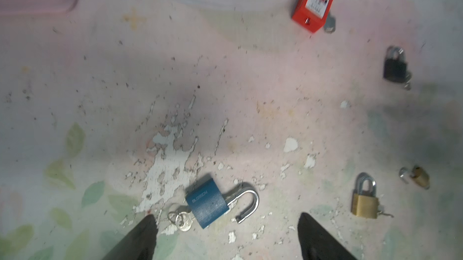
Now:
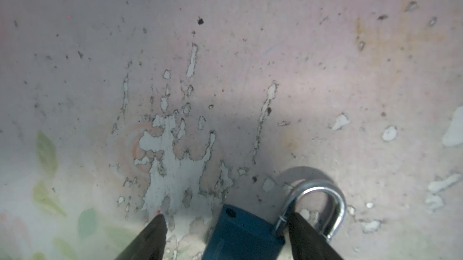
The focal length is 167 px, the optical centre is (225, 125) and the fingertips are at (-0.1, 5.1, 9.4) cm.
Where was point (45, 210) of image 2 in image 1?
[54, 183]
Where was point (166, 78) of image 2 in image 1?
[176, 107]
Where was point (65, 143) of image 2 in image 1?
[95, 133]
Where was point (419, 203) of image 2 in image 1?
[278, 175]
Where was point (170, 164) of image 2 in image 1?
[169, 152]
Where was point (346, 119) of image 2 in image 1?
[253, 138]
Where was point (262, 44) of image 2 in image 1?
[223, 102]
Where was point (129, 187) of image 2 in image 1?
[138, 165]
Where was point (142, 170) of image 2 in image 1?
[150, 155]
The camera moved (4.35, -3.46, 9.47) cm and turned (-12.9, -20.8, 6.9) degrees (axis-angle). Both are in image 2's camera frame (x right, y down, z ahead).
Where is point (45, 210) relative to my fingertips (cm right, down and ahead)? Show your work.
In image 1: (54, 183)
Lens distortion: small
Without the rotation = (54, 183) rotated by (12.9, 20.8, -6.9) degrees = (156, 147)
Parallax in x = 156 - 45 = 111 px
Pixels from centre = 156 - 225 = -69 px
Depth = (focal length × move right - pixels from centre × move ahead) / parallax = (167 × 4.35 - (-69) × 9.47) / 111 = (726.45 - (-653.43)) / 111 = 1379.88 / 111 = 12.4 cm
Right of the camera ≈ -13.5 cm
Down from the camera ≈ 5.9 cm
Offset = (right, down, depth) - fingertips = (-13.5, 5.9, 12.4) - (-0.1, 5.1, 9.4) = (-13.4, 0.8, 3.0) cm
Is that point where the fingertips would close? no
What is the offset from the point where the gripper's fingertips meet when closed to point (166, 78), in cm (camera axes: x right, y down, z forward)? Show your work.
In image 1: (176, 107)
Lens distortion: small
Without the rotation = (176, 107) rotated by (12.9, 20.8, -6.9) degrees = (233, 71)
Parallax in x = 233 - 166 = 67 px
Pixels from centre = 233 - 225 = 8 px
Depth = (focal length × move right - pixels from centre × move ahead) / parallax = (167 × 4.35 - 8 × 9.47) / 67 = (726.45 - 75.76) / 67 = 650.69 / 67 = 9.7 cm
Right of the camera ≈ -3.5 cm
Down from the camera ≈ -2.5 cm
Offset = (right, down, depth) - fingertips = (-3.5, -2.5, 9.7) - (-0.1, 5.1, 9.4) = (-3.4, -7.6, 0.3) cm
Is that point where the fingertips would close? no
